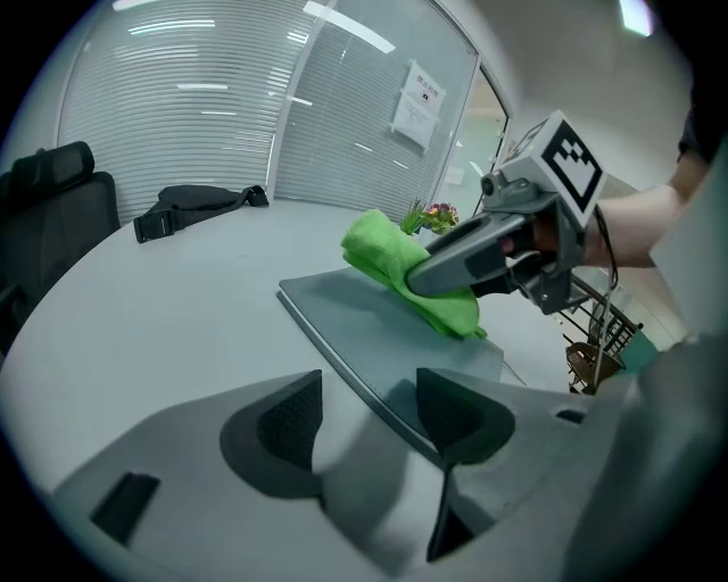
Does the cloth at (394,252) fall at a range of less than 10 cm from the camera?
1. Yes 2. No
2
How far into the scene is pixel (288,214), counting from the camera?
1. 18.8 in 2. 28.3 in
1
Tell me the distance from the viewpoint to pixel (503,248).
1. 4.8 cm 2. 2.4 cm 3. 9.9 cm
3
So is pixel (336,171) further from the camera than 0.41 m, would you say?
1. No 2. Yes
2
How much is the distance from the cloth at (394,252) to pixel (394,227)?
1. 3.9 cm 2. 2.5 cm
2
